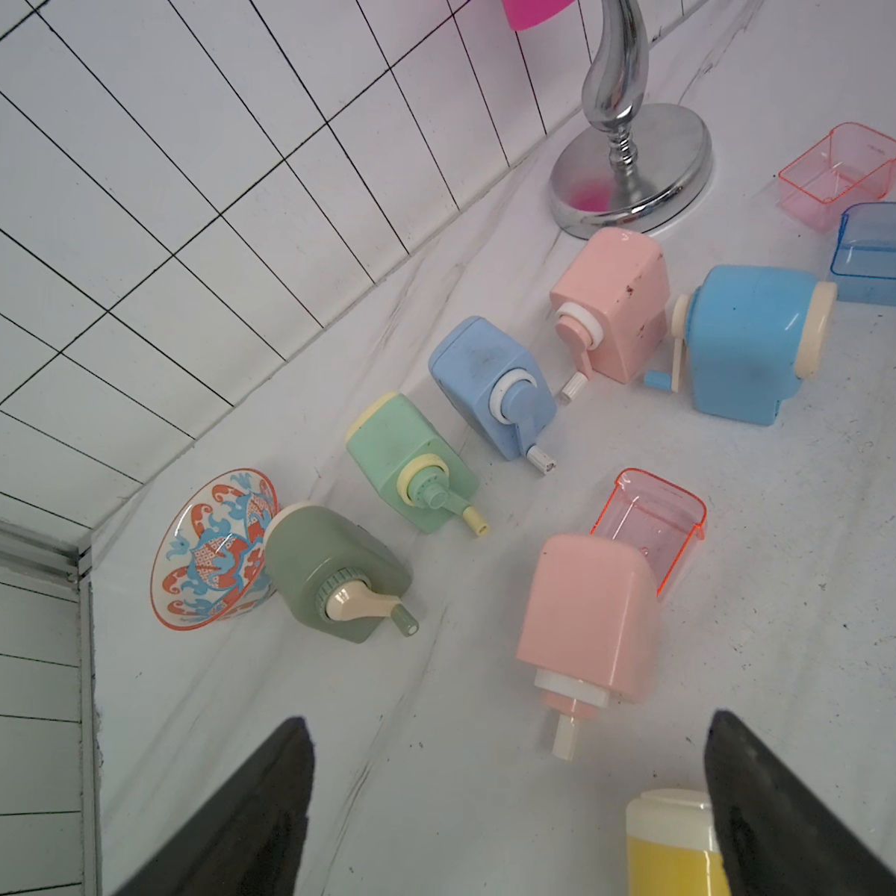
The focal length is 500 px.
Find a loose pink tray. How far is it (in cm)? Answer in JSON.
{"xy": [838, 174], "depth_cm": 38.0}
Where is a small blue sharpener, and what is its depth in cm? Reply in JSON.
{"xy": [481, 378], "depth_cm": 31.6}
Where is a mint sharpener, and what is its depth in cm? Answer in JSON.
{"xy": [412, 458], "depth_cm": 31.2}
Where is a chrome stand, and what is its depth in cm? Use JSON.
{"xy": [630, 171], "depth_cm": 43.6}
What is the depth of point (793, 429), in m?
0.309
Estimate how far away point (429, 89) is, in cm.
49.4
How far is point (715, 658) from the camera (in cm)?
26.9
